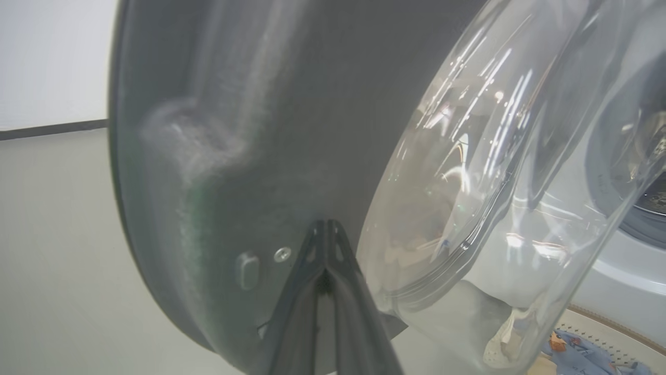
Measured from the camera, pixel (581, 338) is 47.1 cm away.
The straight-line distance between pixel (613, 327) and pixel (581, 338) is 6.0 cm.
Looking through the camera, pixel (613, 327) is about 43.3 cm away.
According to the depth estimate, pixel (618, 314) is 43.5 cm from the camera.
